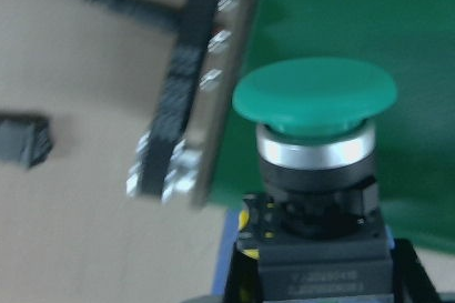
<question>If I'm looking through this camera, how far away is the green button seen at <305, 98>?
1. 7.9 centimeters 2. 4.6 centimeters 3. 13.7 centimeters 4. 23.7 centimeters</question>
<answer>3</answer>
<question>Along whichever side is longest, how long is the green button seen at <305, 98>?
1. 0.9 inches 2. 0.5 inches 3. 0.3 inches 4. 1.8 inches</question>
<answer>4</answer>
